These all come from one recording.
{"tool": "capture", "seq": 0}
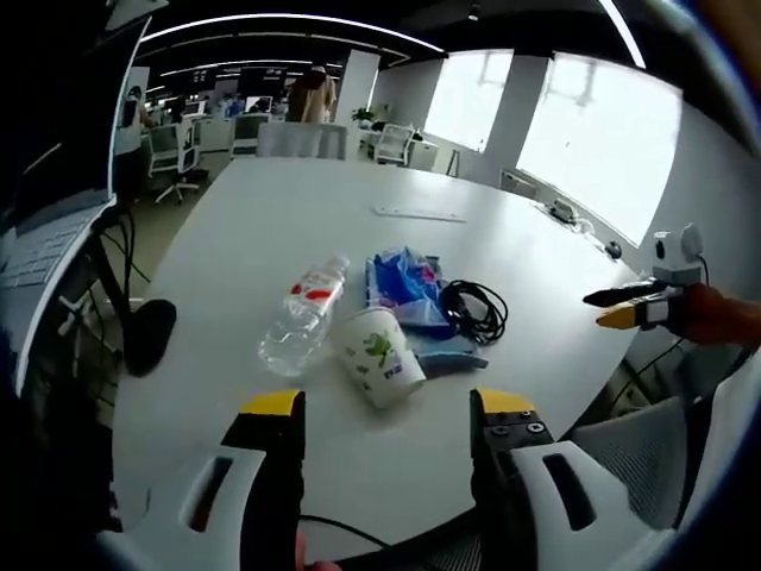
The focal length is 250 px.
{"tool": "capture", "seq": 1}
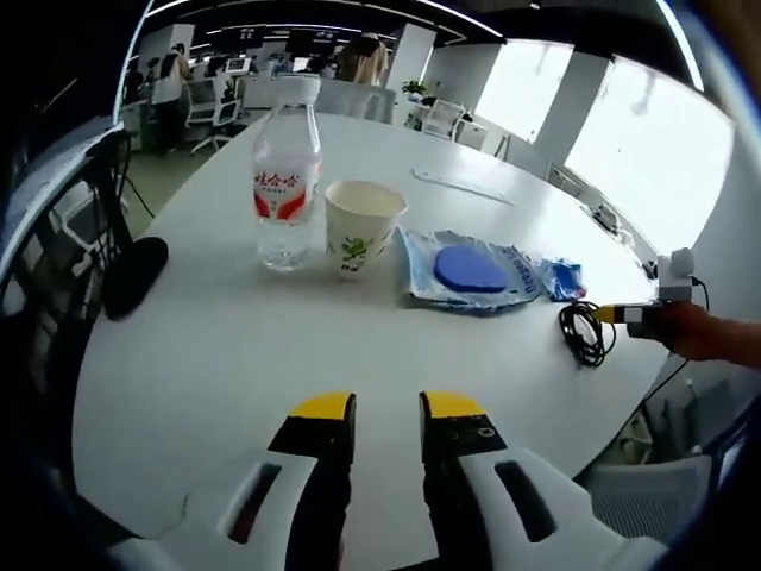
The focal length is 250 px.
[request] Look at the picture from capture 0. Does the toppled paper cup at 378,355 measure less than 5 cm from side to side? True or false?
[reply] False.
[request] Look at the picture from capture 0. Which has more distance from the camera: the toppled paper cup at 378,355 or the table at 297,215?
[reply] The table is more distant.
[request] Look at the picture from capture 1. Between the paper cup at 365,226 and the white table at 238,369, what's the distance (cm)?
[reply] Approximately 15.1 cm.
